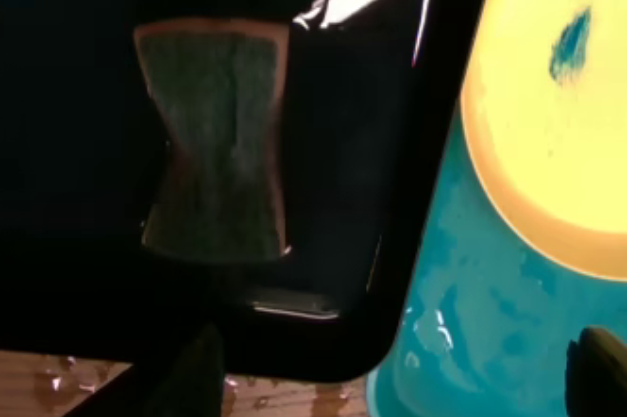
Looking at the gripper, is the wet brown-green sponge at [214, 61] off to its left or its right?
left

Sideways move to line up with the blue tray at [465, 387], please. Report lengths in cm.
right: 3.3 cm

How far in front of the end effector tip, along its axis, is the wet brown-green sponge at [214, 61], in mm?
134 mm

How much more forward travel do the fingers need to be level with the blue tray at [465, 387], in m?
0.147 m

